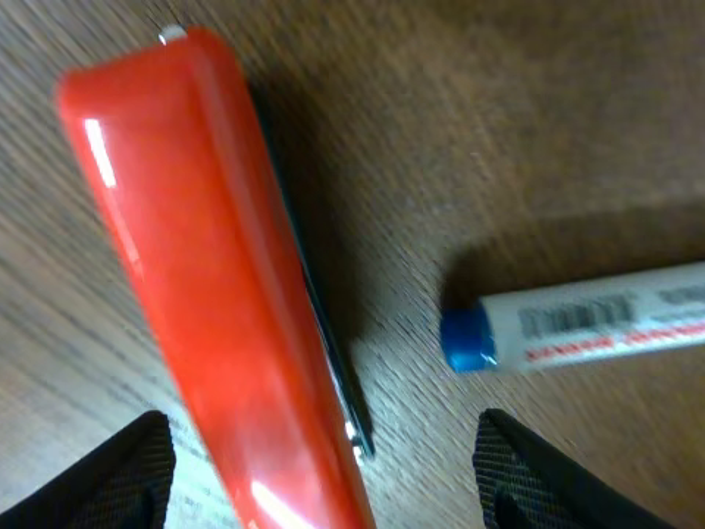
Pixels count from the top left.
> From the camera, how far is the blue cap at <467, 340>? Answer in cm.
Approximately 9.3 centimeters
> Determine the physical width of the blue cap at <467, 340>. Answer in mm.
Approximately 10 millimeters
